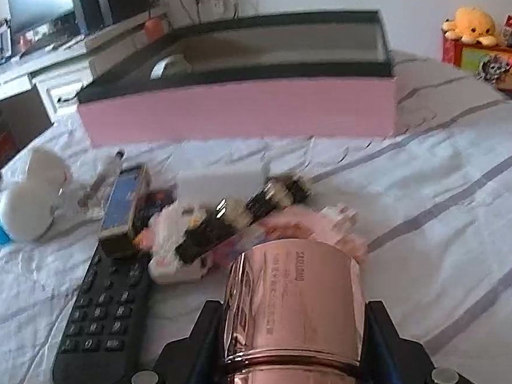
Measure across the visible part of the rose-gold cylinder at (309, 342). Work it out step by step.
Physical size: about 3.7 cm
Edges: (223, 342), (362, 342)
Size in the image = 362 - 223 = 139 px
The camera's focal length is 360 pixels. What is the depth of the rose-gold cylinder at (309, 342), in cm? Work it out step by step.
Depth = focal length * physical size / size in the image = 360 * 3.7 / 139 = 9.6 cm
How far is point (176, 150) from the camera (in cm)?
27.8
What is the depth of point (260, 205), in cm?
16.9
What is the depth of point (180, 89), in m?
0.26
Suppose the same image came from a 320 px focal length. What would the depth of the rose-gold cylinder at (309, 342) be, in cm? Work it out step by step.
Depth = focal length * physical size / size in the image = 320 * 3.7 / 139 = 8.5 cm
